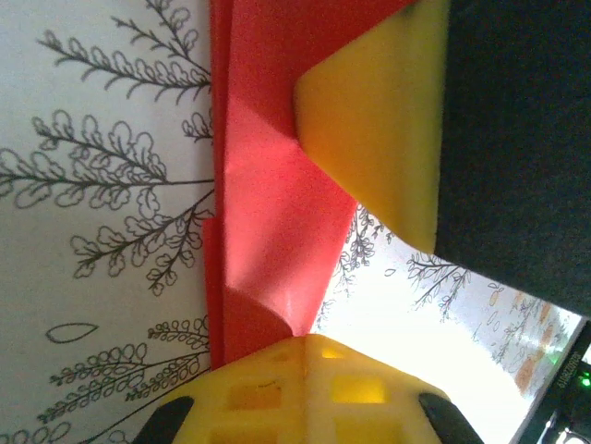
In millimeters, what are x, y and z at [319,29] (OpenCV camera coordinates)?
(4, -40, 75)

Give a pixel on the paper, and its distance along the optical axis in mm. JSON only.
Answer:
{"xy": [269, 232], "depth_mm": 80}

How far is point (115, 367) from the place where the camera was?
0.07m

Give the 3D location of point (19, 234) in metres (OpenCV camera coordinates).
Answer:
(-0.041, 0.002, 0.052)

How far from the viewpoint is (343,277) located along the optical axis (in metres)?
0.10

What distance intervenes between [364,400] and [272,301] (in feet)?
0.10

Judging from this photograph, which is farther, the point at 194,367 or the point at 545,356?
the point at 545,356

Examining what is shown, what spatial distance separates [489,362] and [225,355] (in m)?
0.18

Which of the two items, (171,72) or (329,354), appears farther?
(329,354)

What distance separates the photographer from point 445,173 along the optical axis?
1.93 inches

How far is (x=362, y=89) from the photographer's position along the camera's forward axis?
55 millimetres

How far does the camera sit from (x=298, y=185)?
3.23 inches

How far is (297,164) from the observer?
80 millimetres

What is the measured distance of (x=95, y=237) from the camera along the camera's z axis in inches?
2.29

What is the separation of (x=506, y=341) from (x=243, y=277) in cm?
19.8

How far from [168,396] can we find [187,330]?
0.52 inches

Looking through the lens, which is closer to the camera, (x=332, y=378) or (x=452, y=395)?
(x=332, y=378)

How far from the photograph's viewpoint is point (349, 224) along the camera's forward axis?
95 millimetres
